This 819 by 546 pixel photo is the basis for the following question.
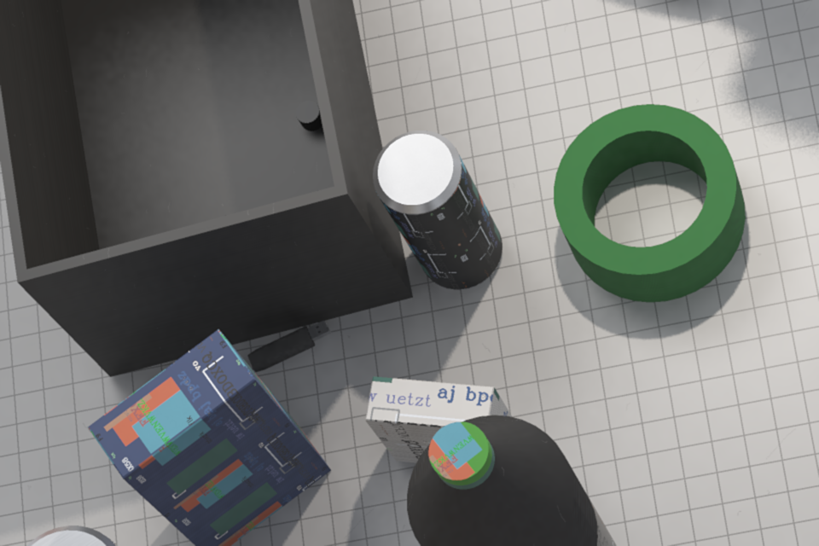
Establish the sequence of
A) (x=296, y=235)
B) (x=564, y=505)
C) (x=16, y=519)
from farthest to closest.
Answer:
(x=16, y=519), (x=296, y=235), (x=564, y=505)

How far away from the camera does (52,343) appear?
71.31 inches

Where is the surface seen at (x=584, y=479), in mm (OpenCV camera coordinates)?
(105, 124, 1700)

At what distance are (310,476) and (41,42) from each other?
1.103ft

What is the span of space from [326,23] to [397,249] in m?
0.150

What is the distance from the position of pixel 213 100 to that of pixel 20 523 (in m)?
0.302

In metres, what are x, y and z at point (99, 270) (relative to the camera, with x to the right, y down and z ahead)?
(-0.180, -0.001, 1.645)

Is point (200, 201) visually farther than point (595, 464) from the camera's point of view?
Yes

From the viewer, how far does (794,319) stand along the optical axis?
170.6 cm

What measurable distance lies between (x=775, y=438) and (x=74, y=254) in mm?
445

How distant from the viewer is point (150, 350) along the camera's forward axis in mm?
1766

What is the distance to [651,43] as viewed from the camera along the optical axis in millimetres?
1793

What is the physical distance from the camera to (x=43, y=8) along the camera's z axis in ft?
6.057

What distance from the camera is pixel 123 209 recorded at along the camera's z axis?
72.09 inches

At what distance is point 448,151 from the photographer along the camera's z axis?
1648mm

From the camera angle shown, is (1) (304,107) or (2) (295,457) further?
(1) (304,107)

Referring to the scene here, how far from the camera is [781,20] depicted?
1779 mm
